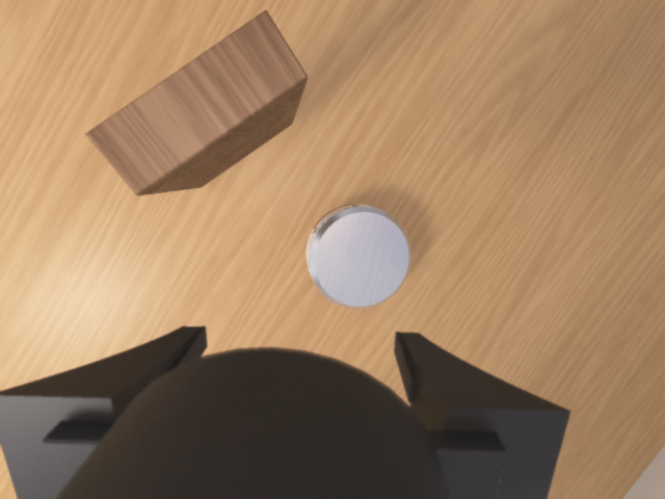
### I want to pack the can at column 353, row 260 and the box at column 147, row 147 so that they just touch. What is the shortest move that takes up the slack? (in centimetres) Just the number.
7

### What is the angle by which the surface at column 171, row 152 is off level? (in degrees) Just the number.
0

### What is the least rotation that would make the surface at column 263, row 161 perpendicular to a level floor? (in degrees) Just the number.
90

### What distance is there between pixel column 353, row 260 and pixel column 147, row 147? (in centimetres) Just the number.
17

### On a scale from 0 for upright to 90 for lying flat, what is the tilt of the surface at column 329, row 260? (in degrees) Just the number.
90

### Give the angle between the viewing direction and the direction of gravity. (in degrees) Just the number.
15

